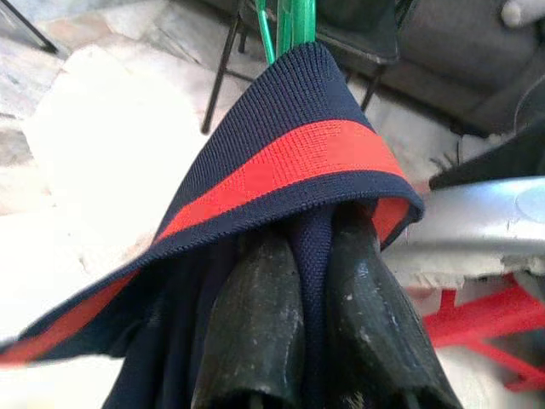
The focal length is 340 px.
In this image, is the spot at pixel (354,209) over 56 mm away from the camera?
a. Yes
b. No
a
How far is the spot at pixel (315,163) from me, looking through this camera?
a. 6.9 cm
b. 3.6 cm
a
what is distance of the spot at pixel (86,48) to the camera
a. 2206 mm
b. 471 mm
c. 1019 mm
c
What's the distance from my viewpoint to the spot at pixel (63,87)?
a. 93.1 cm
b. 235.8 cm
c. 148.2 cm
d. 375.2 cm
a
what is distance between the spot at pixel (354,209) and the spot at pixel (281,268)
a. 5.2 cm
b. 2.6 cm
b
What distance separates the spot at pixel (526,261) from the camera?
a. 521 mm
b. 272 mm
b
